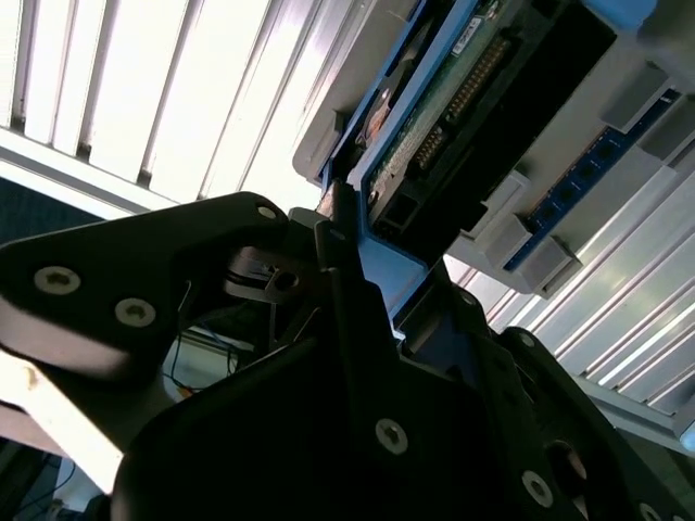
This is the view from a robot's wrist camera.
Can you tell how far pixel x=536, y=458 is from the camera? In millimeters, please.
About 76 millimeters.

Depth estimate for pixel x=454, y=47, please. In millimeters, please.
Estimated at 128 millimeters.

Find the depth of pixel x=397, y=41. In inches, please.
Depth: 8.8 inches.

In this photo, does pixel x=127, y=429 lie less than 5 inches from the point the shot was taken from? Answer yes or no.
Yes.

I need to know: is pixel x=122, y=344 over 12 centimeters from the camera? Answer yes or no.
No.

